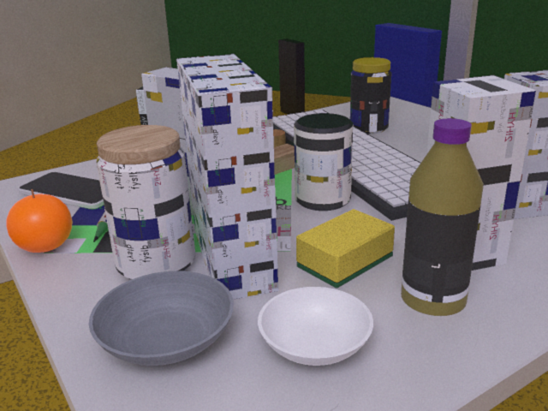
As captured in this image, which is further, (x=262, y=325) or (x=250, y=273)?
(x=250, y=273)

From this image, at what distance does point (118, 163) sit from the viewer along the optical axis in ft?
1.716

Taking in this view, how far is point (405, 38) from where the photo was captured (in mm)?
3329

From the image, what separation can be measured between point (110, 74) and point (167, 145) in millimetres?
3761

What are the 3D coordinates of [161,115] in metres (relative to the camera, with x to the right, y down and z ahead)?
(-0.137, -0.110, 0.683)

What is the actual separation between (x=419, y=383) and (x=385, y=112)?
2.033 feet

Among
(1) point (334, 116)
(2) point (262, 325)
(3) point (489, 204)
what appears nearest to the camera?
(2) point (262, 325)

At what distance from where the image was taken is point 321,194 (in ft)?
2.313

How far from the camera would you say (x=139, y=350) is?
47.9 cm

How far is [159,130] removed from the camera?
0.567 metres

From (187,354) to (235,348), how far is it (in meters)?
0.054

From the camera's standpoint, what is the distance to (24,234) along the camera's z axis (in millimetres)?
608

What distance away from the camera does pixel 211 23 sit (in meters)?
4.353

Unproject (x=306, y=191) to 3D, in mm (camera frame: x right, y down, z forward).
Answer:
(41, -18, 712)

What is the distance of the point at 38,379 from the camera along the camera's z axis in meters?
1.550

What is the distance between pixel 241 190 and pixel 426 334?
208 mm

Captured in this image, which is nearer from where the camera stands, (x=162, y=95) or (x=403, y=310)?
(x=403, y=310)
